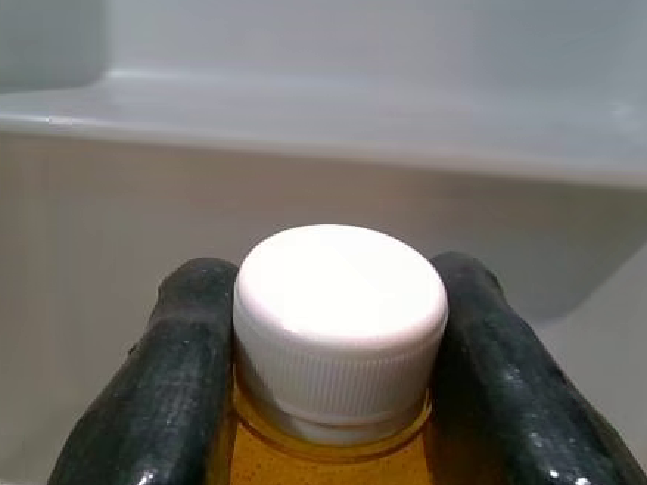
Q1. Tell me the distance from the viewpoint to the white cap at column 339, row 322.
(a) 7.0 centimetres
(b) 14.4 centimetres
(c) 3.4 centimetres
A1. a

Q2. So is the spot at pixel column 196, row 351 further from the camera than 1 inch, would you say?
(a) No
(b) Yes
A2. b

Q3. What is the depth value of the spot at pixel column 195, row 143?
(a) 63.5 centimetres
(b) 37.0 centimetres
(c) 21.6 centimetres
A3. c

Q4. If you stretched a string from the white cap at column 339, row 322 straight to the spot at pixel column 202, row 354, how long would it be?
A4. 1.7 centimetres.

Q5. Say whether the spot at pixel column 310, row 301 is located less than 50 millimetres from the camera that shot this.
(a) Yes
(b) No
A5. b

